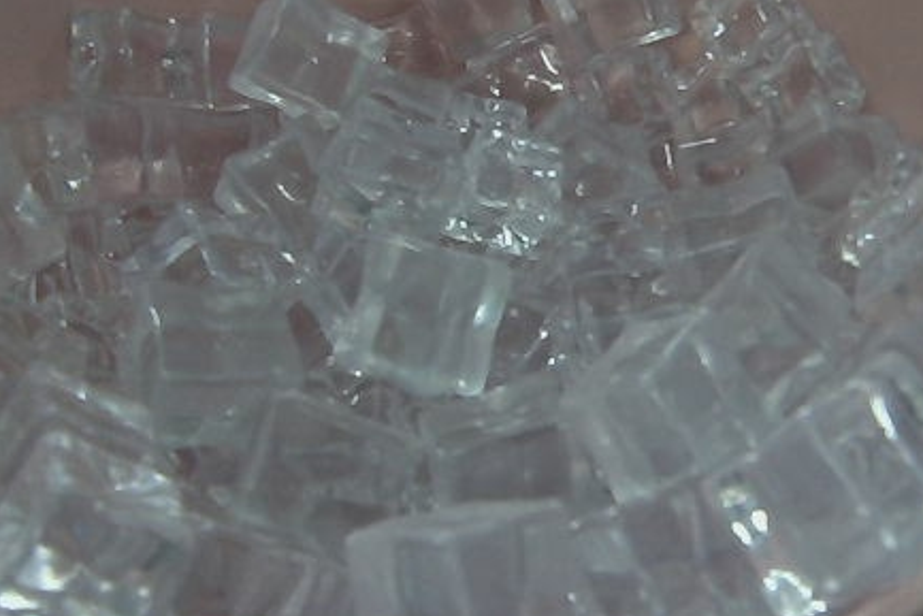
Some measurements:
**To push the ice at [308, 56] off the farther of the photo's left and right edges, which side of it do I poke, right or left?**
left

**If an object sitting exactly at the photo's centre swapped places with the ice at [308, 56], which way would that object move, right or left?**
left

